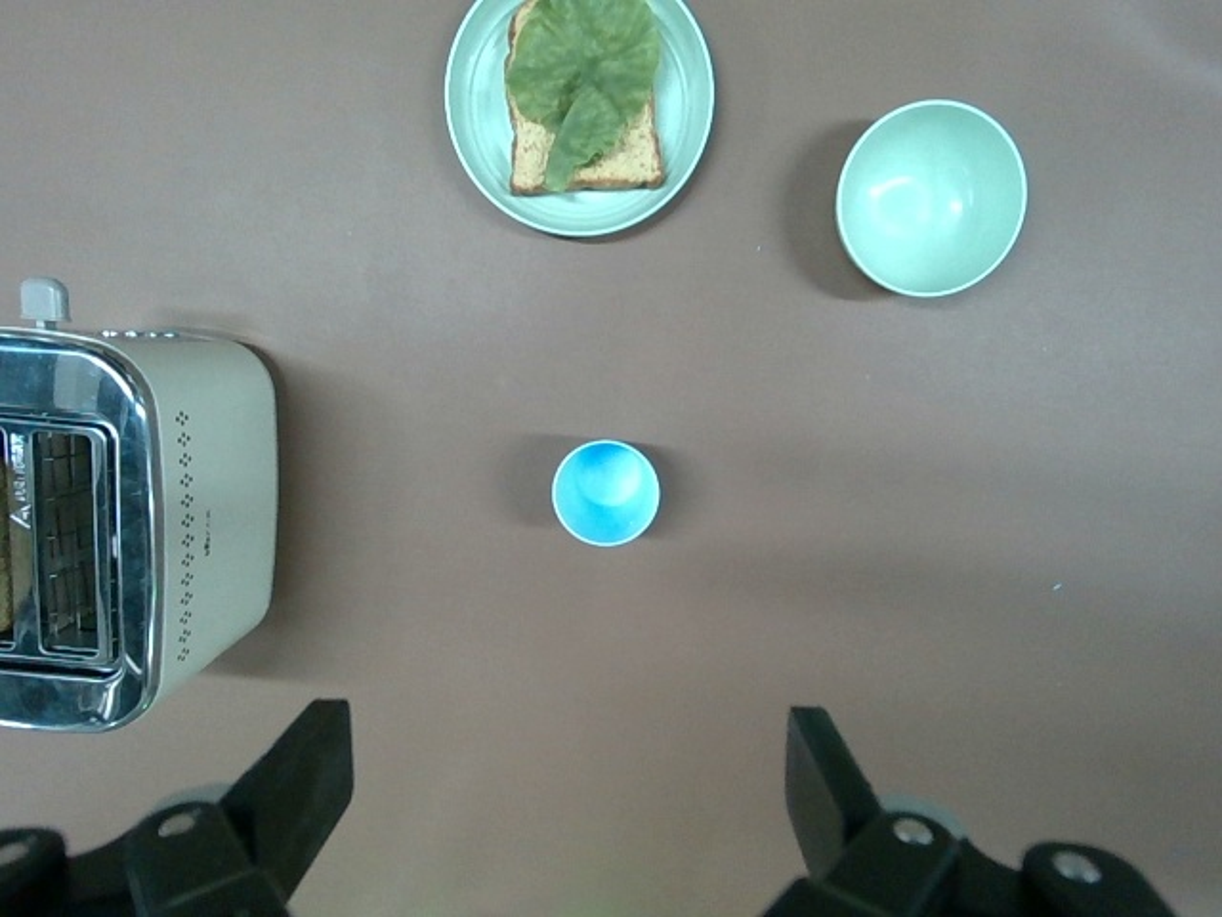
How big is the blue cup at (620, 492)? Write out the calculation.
Physical size ~ 8.5 cm
Edges: (552, 492), (659, 492)
Apparent size = 659 - 552 = 107 px
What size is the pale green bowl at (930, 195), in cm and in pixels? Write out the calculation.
Physical size ~ 13.7 cm
Edges: (931, 100), (931, 295)
Apparent size = 295 - 100 = 195 px
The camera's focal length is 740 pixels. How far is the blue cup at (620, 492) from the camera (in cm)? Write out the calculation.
Depth = focal length * physical size / apparent size = 740 * 8.5 / 107 = 58.8 cm
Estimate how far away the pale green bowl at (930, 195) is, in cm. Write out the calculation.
Depth = focal length * physical size / apparent size = 740 * 13.7 / 195 = 52.0 cm
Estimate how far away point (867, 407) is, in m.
0.604
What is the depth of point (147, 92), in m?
0.568
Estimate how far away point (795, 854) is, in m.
0.672
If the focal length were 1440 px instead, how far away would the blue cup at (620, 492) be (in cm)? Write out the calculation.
Depth = focal length * physical size / apparent size = 1440 * 8.5 / 107 = 114.4 cm
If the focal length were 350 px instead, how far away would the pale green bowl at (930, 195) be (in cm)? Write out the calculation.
Depth = focal length * physical size / apparent size = 350 * 13.7 / 195 = 24.6 cm
